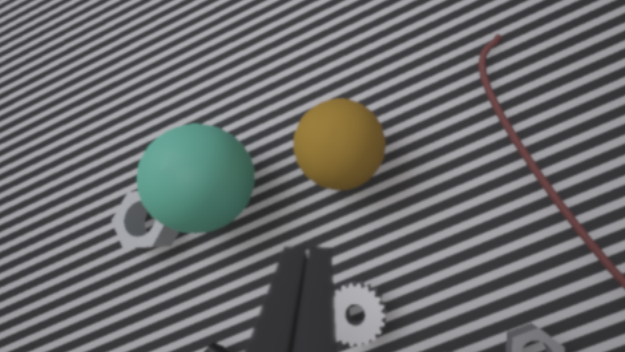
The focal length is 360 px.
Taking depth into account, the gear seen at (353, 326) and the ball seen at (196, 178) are 12.4 cm apart.
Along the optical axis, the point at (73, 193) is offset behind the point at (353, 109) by 10.6 cm.
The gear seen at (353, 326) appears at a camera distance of 21.7 cm.
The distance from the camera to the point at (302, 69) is 27.4 cm.
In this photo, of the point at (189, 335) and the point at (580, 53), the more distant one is the point at (189, 335).
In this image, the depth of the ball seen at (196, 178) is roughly 20.7 cm.
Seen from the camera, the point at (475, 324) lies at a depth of 21.1 cm.
